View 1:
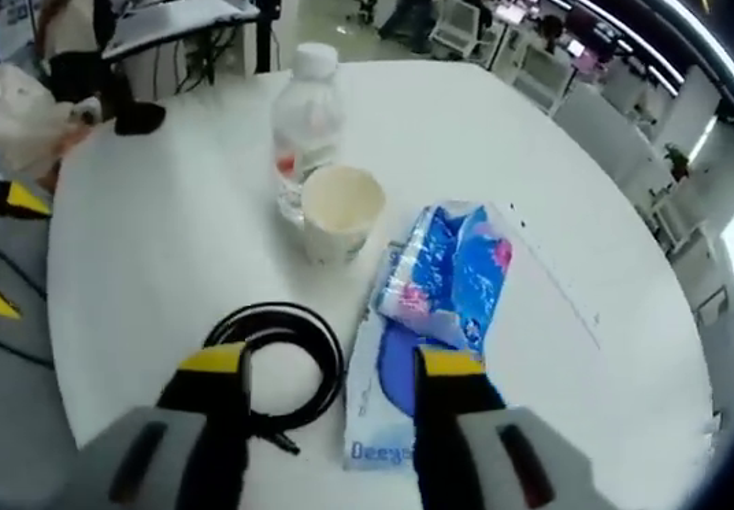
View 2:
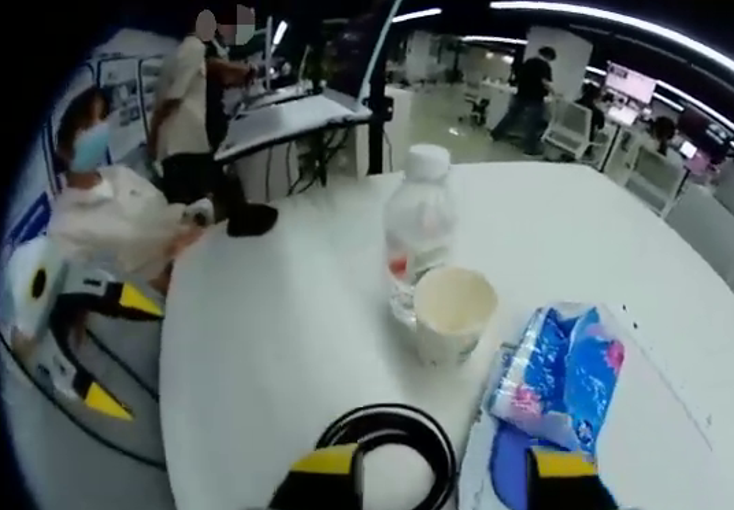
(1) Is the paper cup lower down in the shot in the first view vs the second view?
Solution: no
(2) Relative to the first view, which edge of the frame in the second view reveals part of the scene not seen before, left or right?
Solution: left
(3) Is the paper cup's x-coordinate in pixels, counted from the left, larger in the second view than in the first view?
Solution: yes
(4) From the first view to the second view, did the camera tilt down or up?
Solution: up
